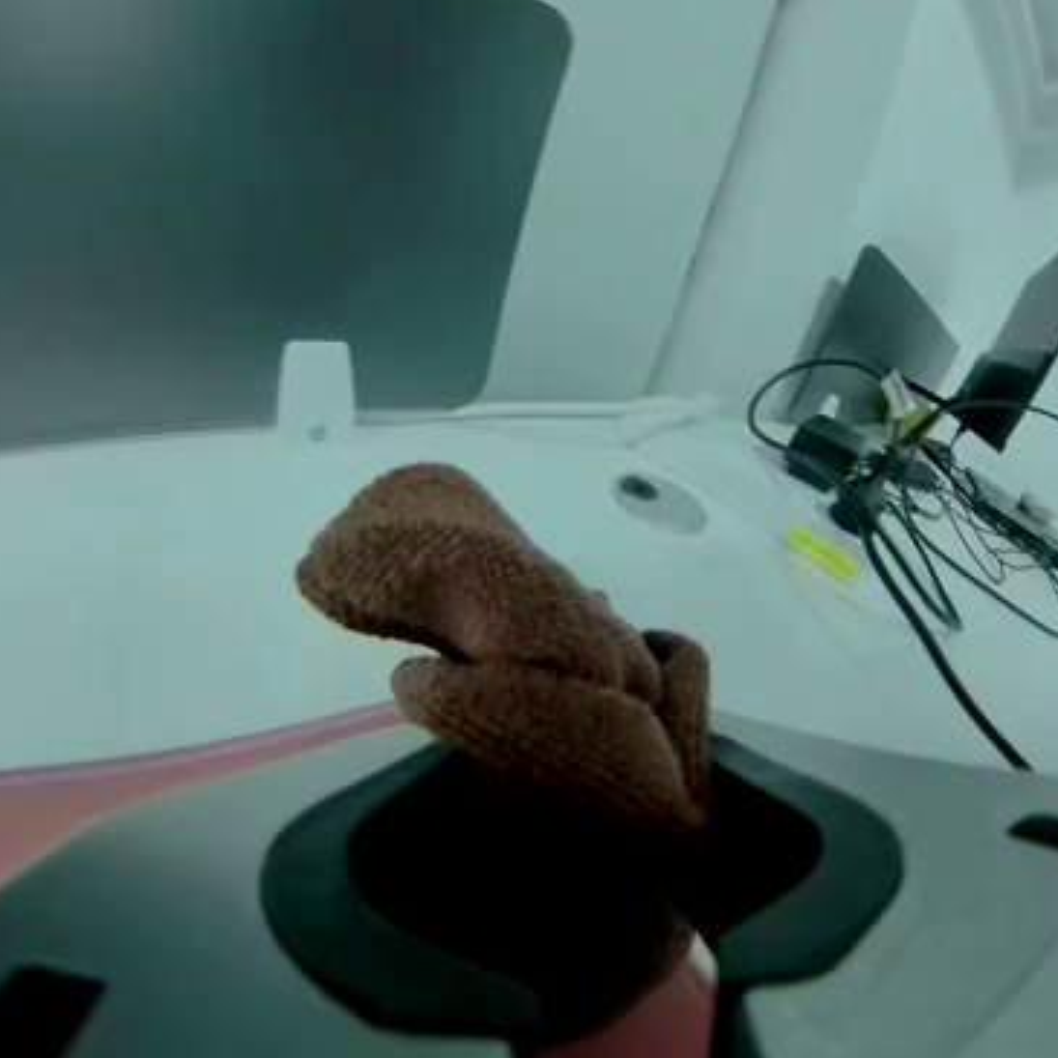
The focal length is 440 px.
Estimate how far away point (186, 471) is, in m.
0.17
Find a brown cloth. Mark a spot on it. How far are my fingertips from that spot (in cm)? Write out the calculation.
Where the fingertips would meet: at (611, 706), depth ~ 11.0 cm
Brown cloth: at (537, 685), depth ~ 6.6 cm
Ahead = object depth - fingertip depth = 6.6 - 11.0 = -4.4 cm
Right of the fingertips ~ -1.5 cm
Down from the fingertips ~ -2.5 cm
Distance = sqrt(ahead**2 + right**2 + down**2) = sqrt((-4.4)**2 + (-1.5)**2 + (-2.5)**2) = 5.3 cm
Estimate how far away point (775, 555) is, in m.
0.27
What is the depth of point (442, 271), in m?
0.21
